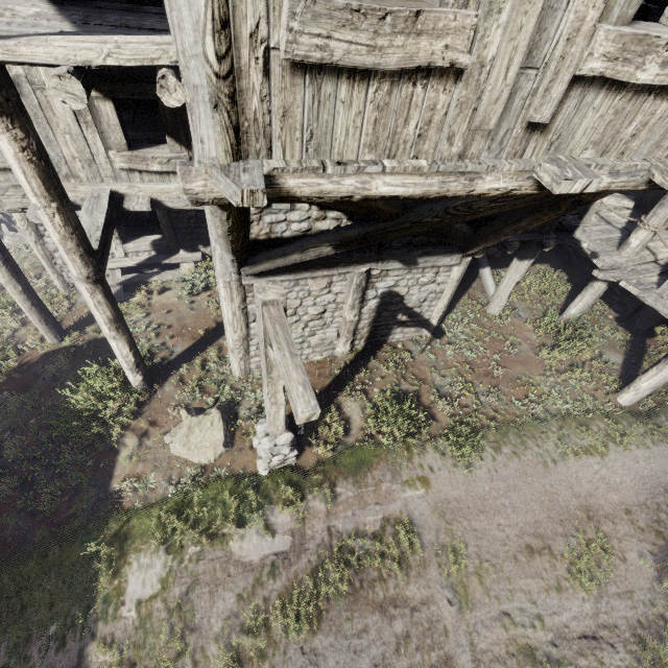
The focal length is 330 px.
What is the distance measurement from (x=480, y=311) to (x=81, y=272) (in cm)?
955

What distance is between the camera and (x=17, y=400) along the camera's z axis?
797cm

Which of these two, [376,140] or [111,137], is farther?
[111,137]

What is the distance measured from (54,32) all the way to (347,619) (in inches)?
350

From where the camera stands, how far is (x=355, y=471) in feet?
22.4

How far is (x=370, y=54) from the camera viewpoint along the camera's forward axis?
222cm

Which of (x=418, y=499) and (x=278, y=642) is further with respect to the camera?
(x=418, y=499)

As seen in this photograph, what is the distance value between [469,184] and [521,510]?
6.29 m

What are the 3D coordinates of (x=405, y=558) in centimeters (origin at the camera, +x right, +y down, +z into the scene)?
(126, 396, 588)

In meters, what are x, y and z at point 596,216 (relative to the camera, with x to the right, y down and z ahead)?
(7.14, -3.19, 9.09)

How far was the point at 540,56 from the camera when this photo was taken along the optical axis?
258cm

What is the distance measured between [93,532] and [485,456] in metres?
7.70

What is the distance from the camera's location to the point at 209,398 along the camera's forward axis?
7898 mm

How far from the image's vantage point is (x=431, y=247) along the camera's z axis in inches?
265

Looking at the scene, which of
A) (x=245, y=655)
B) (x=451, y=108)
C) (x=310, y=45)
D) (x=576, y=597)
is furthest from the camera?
(x=576, y=597)

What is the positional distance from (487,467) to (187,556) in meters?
5.96

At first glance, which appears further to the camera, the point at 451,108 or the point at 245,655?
the point at 245,655

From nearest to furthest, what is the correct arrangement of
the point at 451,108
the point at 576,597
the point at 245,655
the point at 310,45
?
the point at 310,45
the point at 451,108
the point at 245,655
the point at 576,597

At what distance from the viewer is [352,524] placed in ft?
20.2

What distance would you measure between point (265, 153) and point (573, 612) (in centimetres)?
806

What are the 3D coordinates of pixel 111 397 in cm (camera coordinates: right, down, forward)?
(-518, 147, 777)

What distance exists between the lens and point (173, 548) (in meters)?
5.89

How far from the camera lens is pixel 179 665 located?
500cm
